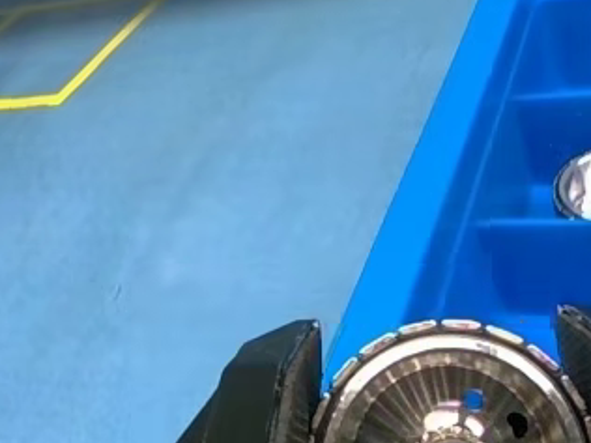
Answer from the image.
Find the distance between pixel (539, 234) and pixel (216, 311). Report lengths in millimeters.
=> 130 mm
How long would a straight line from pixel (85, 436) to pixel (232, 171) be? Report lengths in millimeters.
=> 140 mm
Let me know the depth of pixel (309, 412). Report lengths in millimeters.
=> 96 mm
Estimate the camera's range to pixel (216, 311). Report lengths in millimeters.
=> 265 mm
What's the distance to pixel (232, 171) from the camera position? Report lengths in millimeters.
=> 337 mm
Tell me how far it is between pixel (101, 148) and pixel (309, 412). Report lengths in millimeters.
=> 335 mm
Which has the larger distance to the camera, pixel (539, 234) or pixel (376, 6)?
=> Pixel (376, 6)
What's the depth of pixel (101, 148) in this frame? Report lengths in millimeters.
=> 407 mm
